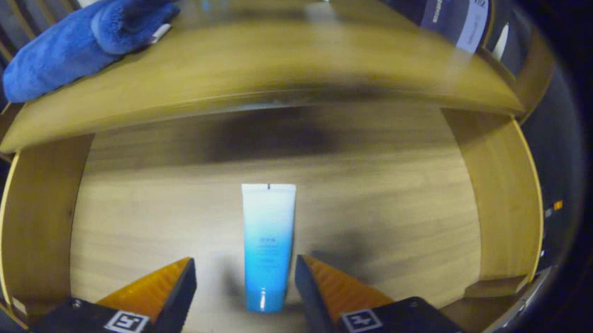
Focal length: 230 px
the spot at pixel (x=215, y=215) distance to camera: 21.4 centimetres.
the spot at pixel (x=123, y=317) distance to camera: 4.9 centimetres.
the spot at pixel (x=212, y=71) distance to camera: 14.3 centimetres.
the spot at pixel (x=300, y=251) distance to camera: 20.5 centimetres.
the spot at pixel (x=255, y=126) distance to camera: 25.7 centimetres.
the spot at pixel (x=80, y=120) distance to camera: 11.6 centimetres.
